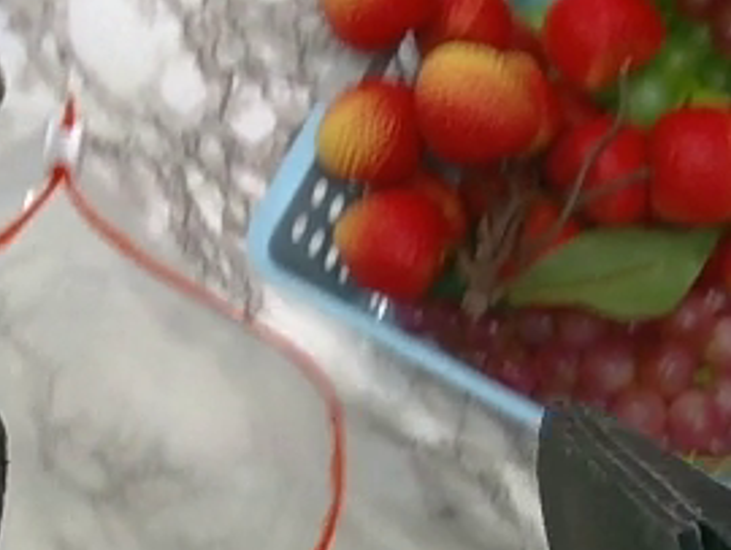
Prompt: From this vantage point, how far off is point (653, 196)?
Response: 35.0 centimeters

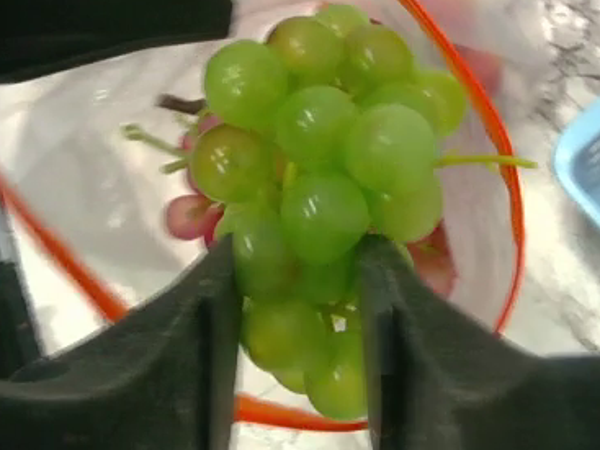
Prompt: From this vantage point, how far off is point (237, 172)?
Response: 14.7 centimeters

